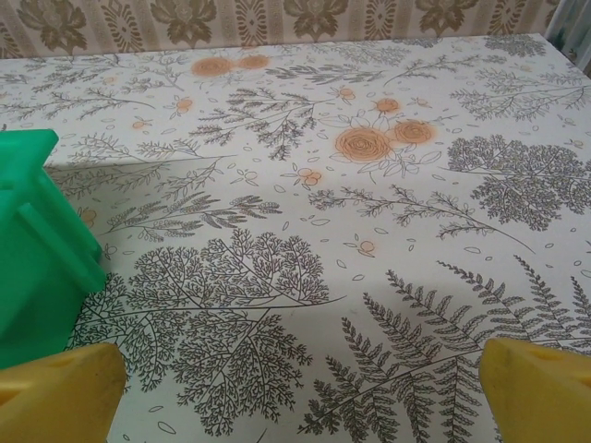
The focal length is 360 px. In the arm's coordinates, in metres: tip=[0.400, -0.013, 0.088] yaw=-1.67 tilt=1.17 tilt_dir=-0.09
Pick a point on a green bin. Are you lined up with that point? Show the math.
Green bin: at (50, 253)
Where the gripper would land if lowered vertically: (308, 427)
Gap right in the image ≈ -0.108 m
Gap up in the image ≈ 0.059 m
Image right, in the arm's axes = (cos(yaw), sin(yaw)) = (cos(-1.67), sin(-1.67)) = (-0.099, -0.995)
Image up, in the arm's axes = (-sin(yaw), cos(yaw)) = (0.995, -0.099)
Move = gap right * image right + gap up * image up = -0.108 * (-0.099, -0.995) + 0.059 * (0.995, -0.099) = (0.069, 0.102) m
Target = tip + move = (0.400, -0.013) + (0.069, 0.102) = (0.469, 0.089) m
Distance to move = sqrt(0.069^2 + 0.102^2) = 0.123 m
Lined up (within 0.02 m)? 0.123 >= 0.02, so no
